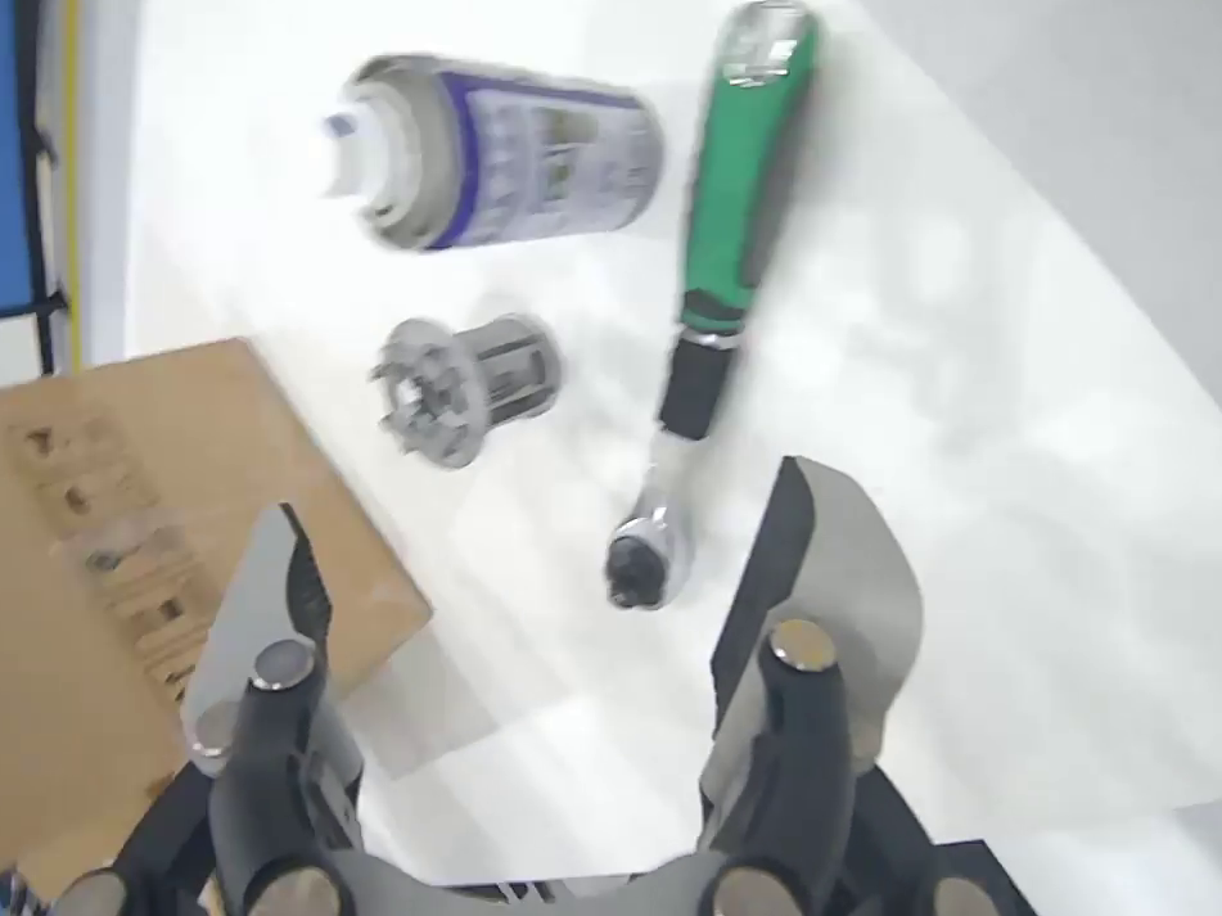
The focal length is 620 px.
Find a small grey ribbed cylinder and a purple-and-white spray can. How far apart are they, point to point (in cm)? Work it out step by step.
Small grey ribbed cylinder: pixel (467, 406), depth ≈ 22.6 cm
Purple-and-white spray can: pixel (512, 162), depth ≈ 15.3 cm
Offset in the image plane ≈ 5.9 cm
Depth offset = 22.6 - 15.3 = 7.3 cm
Total distance = √(offset in the image plane² + depth offset²) = √(5.9² + 7.3²) = 9.4 cm
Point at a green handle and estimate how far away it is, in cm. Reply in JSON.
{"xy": [736, 162], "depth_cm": 17.0}
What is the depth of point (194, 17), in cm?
32.8
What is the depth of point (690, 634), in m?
0.28
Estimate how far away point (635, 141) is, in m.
0.19
